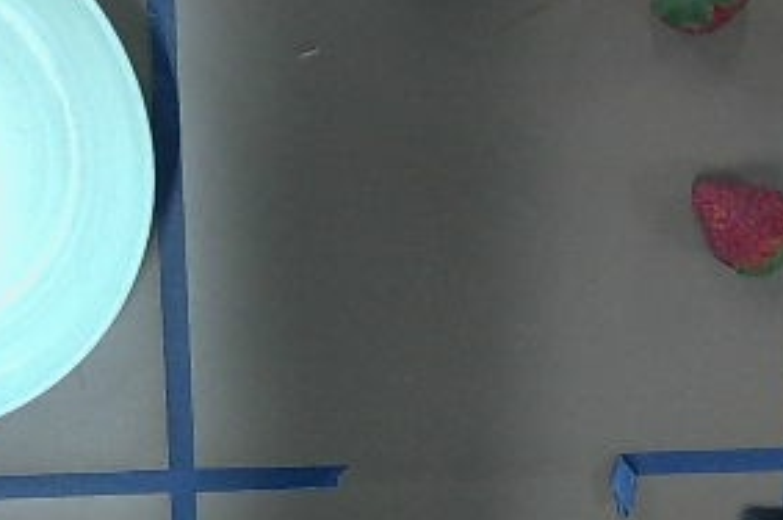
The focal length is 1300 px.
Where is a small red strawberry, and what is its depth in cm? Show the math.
Pixel: (753, 228)
Opposite edges: (732, 267), (752, 187)
Apparent size = √((752 - 732)² + (267 - 187)²) = 82 px
True size ≈ 2.9 cm
Distance = focal length · true size / apparent size = 1300 · 2.9 / 82 = 46.0 cm
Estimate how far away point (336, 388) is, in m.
0.491
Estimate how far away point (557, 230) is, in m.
0.474
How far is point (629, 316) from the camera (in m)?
0.484
